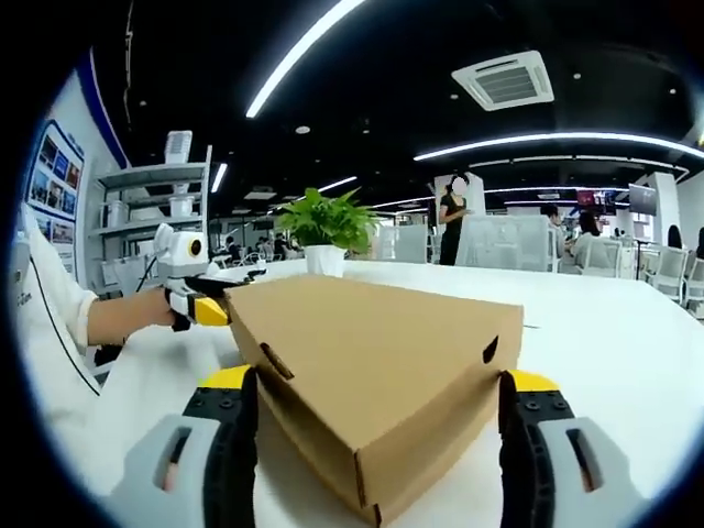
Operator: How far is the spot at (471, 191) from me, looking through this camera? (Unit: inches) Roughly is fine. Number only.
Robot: 182
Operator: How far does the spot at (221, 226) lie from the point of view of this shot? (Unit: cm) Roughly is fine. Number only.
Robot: 505
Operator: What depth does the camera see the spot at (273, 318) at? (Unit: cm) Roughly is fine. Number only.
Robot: 15
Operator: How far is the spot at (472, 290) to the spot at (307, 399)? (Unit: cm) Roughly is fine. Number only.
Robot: 58
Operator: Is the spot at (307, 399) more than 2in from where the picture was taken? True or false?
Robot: True.
